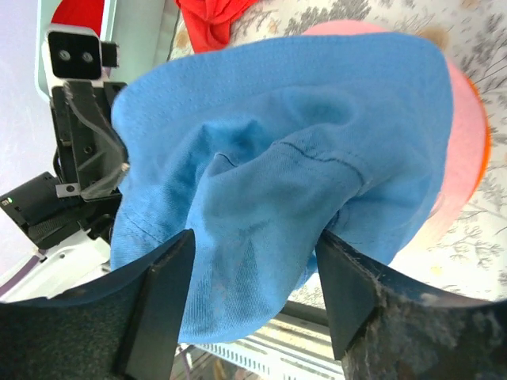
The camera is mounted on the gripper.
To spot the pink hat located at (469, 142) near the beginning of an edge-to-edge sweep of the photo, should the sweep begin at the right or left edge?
right
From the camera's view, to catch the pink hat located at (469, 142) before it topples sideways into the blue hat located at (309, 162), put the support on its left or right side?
left
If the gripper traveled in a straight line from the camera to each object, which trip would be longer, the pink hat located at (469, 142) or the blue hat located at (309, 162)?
the pink hat
